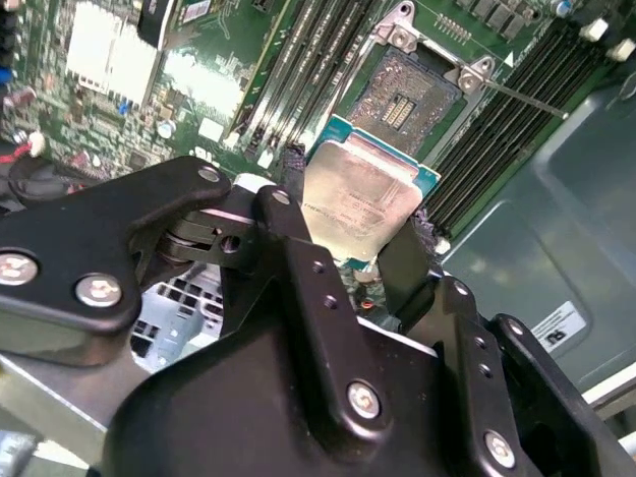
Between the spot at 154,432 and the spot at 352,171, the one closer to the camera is the spot at 154,432.
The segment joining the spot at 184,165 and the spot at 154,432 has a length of 69 mm.
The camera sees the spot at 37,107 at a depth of 249 mm.
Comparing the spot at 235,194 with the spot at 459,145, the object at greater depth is the spot at 459,145.
